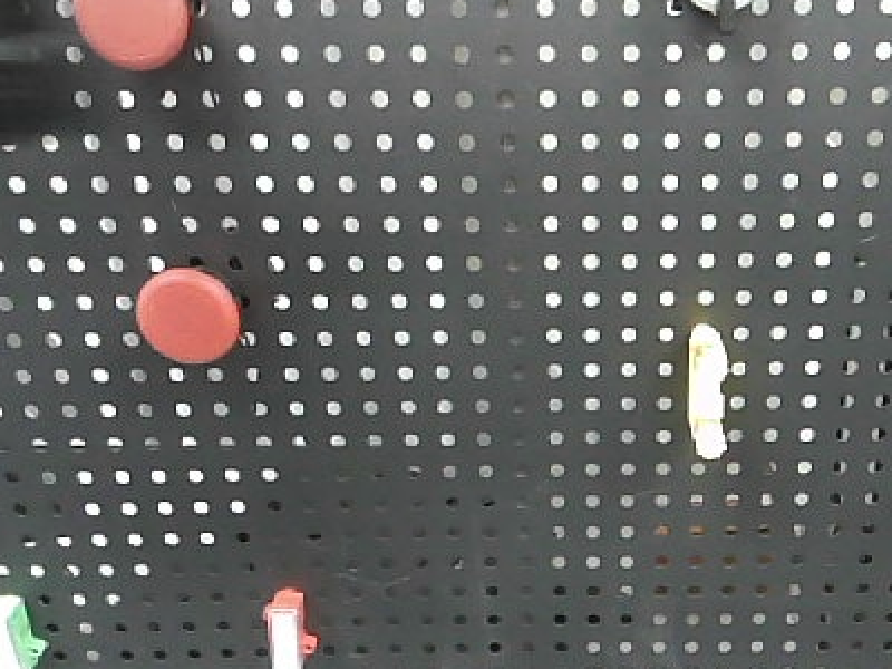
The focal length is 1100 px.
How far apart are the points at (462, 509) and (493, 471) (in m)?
0.024
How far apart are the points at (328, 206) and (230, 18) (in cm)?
7.4
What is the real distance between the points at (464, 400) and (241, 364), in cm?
9.4
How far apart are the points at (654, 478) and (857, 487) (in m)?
0.091
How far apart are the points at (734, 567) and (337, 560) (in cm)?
18.3
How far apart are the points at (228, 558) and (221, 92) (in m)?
0.203
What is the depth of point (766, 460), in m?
0.486
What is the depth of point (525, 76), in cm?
41.5
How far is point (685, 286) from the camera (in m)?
0.452
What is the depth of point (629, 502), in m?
0.497
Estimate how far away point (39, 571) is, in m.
0.504
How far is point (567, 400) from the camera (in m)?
0.474
